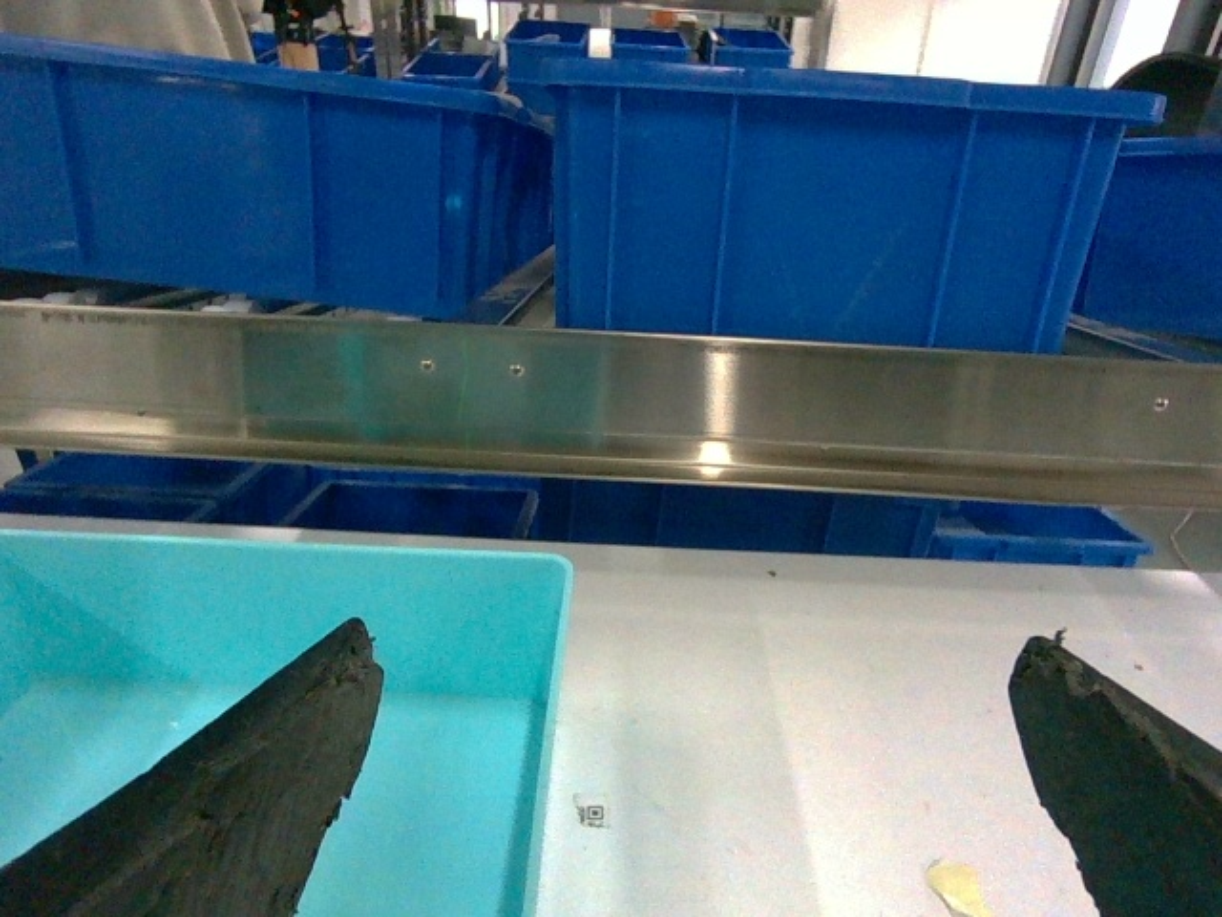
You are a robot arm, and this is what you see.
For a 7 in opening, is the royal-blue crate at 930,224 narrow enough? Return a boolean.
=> True
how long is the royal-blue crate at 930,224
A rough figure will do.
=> 12 in.
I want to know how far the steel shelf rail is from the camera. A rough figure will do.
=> 20 in.
